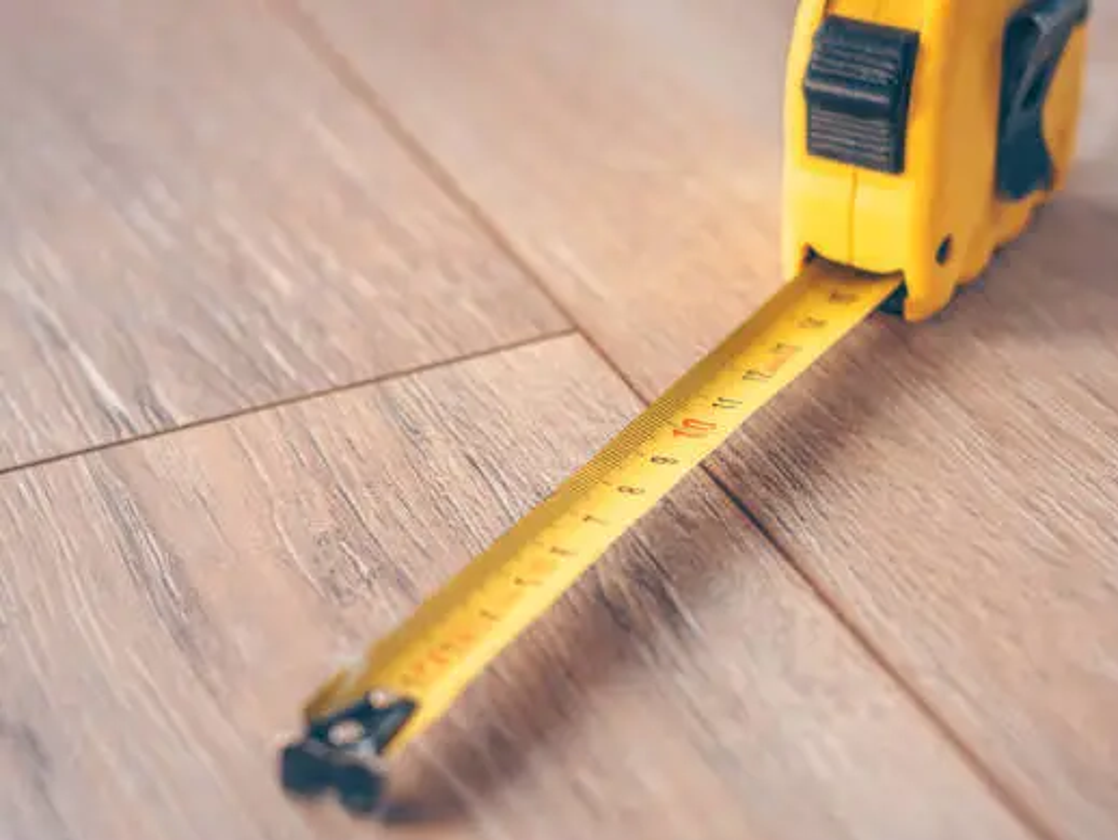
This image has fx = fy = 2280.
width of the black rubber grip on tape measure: 0.8 inches
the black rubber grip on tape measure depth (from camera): 16.3 inches
